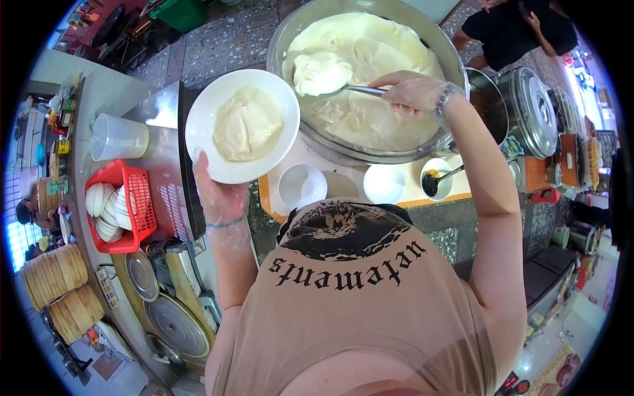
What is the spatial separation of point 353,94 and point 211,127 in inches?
11.44

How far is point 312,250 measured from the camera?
25.8 cm

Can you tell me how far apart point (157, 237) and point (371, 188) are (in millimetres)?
954

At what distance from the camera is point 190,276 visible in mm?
650

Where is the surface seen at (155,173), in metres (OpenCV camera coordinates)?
(-0.696, -0.119, 0.667)

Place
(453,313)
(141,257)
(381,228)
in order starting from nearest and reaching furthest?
1. (453,313)
2. (381,228)
3. (141,257)

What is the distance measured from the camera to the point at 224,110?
27.7cm

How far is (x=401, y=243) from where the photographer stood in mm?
232

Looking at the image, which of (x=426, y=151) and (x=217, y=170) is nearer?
(x=217, y=170)

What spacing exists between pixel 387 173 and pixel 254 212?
1009 mm

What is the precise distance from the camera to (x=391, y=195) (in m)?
0.761

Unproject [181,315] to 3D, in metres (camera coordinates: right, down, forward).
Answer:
(-0.585, 0.492, 0.630)

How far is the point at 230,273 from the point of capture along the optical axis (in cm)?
30.1

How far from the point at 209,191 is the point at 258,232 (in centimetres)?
127.8

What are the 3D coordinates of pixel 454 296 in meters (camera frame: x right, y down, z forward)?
(0.151, 0.104, 0.165)

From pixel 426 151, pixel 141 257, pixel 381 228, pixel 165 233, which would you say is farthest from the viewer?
pixel 165 233

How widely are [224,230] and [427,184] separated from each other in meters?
0.763

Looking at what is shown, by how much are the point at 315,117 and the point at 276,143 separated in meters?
0.158

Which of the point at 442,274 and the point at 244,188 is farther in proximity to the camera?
the point at 244,188

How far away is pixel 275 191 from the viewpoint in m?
0.807

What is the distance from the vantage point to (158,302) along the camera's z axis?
624 mm

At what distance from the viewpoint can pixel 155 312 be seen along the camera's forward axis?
63.7 cm

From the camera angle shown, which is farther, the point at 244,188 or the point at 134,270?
the point at 134,270
